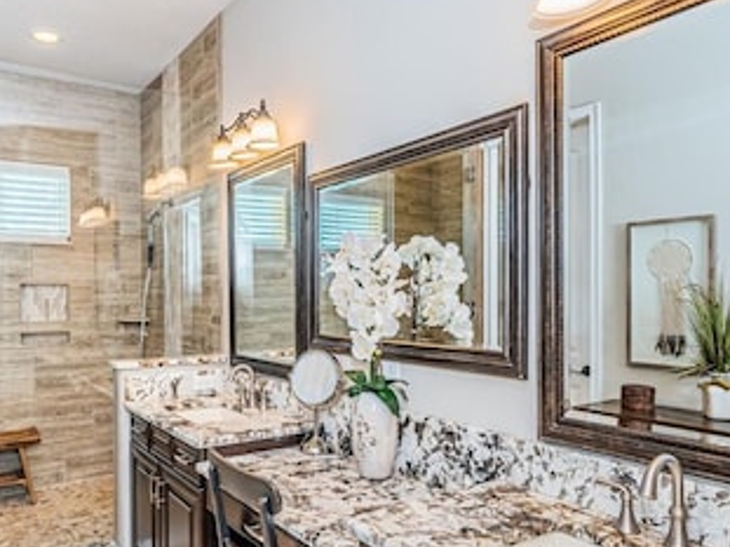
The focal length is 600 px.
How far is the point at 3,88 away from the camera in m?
3.84

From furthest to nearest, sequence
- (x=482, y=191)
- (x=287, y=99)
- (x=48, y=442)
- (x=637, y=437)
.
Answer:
1. (x=48, y=442)
2. (x=287, y=99)
3. (x=482, y=191)
4. (x=637, y=437)

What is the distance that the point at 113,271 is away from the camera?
4.10 m

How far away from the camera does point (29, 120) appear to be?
386 cm

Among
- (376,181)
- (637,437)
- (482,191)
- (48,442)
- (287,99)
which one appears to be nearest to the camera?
(637,437)

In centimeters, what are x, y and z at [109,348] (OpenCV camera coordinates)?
(-183, 54, 400)

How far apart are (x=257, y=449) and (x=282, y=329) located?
24.5 inches

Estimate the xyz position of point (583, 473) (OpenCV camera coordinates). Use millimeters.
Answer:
(525, 502, 1537)

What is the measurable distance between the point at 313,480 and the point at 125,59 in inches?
127

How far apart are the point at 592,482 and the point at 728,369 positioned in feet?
1.31

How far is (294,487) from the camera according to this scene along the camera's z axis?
180 centimetres

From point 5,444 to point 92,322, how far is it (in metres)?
0.99

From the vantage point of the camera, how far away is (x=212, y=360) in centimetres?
322

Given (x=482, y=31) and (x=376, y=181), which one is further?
(x=376, y=181)

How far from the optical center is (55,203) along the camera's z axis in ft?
12.8

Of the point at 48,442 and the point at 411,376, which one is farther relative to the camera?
the point at 48,442

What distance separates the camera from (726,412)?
4.40ft

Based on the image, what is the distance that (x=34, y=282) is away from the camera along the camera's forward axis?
3819 mm

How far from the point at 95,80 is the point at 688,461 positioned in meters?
4.24

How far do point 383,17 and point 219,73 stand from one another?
1.47 metres

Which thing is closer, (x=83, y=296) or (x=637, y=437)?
(x=637, y=437)

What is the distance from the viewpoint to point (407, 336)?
2079 mm

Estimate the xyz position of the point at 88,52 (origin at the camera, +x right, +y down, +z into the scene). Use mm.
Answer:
(-1786, -1391, 3745)
